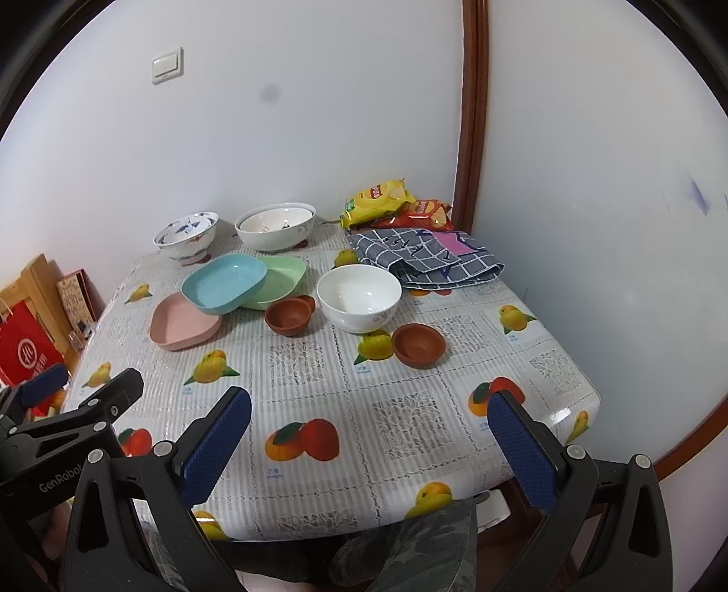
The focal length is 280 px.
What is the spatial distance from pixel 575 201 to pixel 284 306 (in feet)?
1.91

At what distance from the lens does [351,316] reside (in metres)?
0.36

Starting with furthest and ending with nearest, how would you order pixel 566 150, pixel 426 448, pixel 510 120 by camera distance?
pixel 510 120 → pixel 566 150 → pixel 426 448

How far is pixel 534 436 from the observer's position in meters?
0.07

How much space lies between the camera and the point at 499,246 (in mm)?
703

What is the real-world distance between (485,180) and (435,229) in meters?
0.26

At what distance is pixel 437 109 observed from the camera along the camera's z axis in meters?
0.62

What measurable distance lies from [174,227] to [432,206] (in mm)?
677

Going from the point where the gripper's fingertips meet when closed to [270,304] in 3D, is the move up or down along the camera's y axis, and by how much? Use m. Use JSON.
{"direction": "up", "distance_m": 0.045}

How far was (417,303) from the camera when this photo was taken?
47.3 centimetres

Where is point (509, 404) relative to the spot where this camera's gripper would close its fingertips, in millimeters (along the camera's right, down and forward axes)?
(51, -1, -37)

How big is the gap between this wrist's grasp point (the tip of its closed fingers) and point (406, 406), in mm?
214

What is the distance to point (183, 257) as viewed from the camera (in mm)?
541

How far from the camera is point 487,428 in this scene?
0.29 meters

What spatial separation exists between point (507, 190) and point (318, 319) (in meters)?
0.57

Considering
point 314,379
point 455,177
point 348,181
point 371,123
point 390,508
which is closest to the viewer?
point 390,508

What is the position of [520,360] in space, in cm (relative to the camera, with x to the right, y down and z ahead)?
(22.6, 7.6, 37.5)

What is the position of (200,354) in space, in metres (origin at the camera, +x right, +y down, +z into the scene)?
(-0.259, 0.067, 0.371)

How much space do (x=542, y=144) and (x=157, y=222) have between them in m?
1.00

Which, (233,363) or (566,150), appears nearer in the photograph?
(233,363)

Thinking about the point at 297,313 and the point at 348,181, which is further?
the point at 348,181

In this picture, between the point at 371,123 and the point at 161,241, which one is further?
the point at 371,123

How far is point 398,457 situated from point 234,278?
1.305 feet

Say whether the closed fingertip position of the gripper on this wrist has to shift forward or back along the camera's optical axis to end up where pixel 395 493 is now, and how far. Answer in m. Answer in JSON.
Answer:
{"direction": "forward", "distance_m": 0.112}

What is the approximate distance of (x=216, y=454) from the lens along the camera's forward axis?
7.4 centimetres

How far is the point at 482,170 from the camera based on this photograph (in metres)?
0.69

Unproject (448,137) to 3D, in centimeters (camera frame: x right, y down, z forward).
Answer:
(22.9, -50.1, 68.2)
